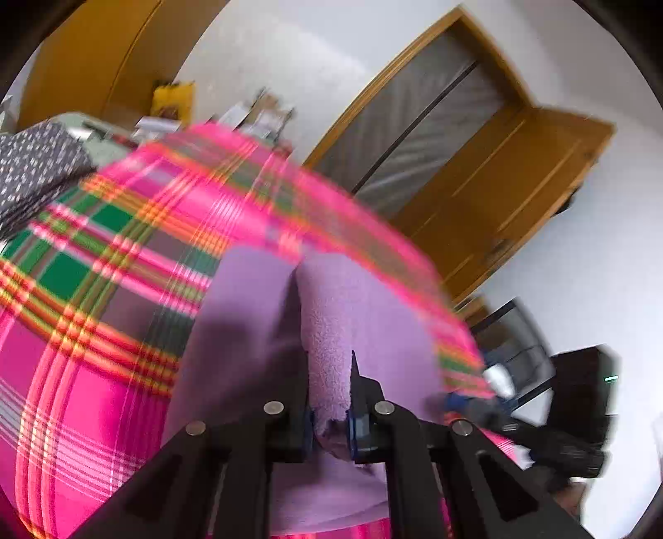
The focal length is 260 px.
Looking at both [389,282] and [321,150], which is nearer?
[389,282]

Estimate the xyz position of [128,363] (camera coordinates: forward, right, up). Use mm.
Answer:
(113, -121, -44)

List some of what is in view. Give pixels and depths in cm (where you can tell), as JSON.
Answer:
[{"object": "door", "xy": [510, 195], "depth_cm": 95.3}, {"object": "dotted cloth", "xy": [33, 174]}]

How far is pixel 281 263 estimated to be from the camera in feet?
0.72

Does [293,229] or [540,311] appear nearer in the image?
[293,229]

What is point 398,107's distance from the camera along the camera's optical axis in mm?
1318

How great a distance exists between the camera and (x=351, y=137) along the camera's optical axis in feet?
4.79

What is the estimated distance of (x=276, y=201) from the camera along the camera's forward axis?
37.0 cm

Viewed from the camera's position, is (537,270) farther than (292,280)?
Yes

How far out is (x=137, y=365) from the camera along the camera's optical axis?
0.12 metres

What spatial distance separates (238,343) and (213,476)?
102 millimetres

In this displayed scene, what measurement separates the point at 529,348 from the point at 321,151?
4.653 ft

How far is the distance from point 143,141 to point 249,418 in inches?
51.12

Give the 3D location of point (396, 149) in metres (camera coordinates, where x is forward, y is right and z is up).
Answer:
(1.540, 0.471, 0.994)

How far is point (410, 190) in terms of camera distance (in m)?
1.77

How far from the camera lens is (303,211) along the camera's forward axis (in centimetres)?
40.7

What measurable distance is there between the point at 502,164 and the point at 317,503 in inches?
63.76

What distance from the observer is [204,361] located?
5.13 inches
